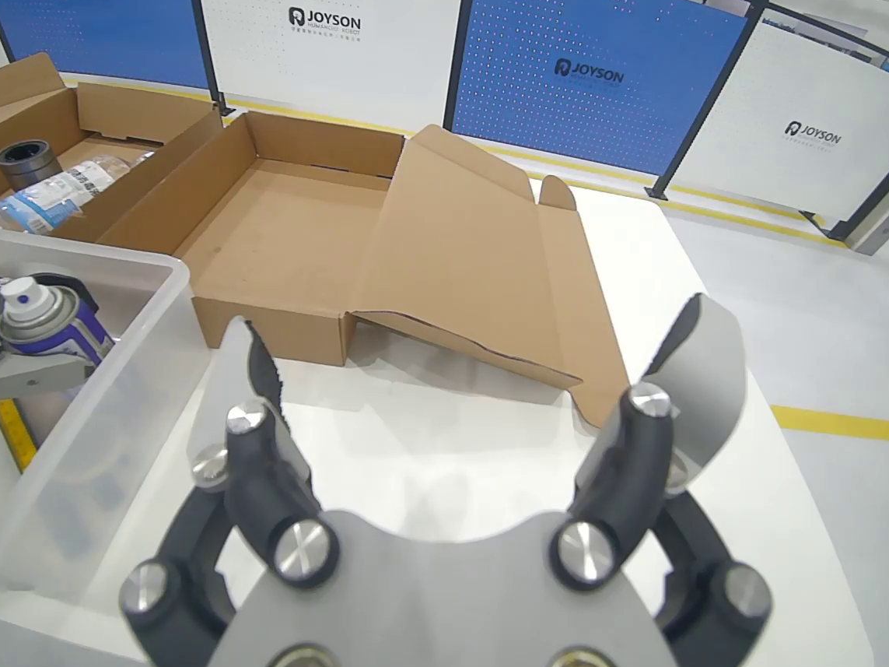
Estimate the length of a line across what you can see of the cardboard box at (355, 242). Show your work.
True size ≈ 48.5 cm
Endpoints: (143, 199), (601, 293)
Size in the image = √((601 − 143)² + (293 − 199)²) = 468 px
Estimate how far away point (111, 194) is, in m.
0.339
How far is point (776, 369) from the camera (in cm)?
152.0
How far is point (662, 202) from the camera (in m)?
2.419
